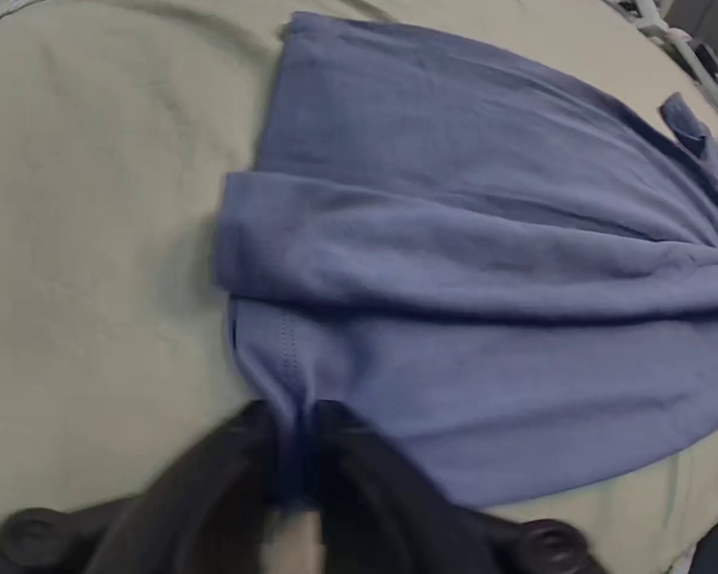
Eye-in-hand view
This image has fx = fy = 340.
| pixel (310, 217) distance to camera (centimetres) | 13.1 |
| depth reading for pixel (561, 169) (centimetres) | 17.8 |
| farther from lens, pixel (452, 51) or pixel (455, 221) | pixel (452, 51) |
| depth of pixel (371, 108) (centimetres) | 16.5 |
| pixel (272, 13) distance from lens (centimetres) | 19.6 |
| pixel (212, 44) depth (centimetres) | 17.3 |
